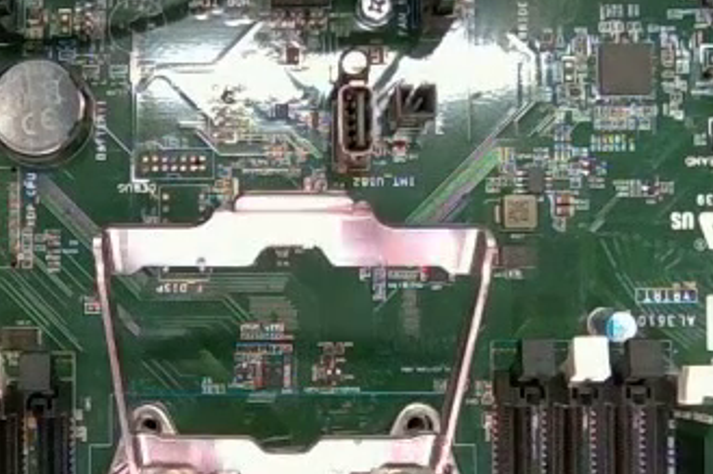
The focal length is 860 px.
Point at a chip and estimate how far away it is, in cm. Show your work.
Pixel: (625, 63)
Endpoints: (599, 69), (653, 69)
Apparent span = 653 - 599 = 54 px
True span ≈ 1.1 cm
Depth = focal length * true span / apparent span = 860 * 1.1 / 54 = 17.5 cm
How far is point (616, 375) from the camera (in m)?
0.167
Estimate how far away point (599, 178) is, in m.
0.178
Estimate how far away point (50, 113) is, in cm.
17.6
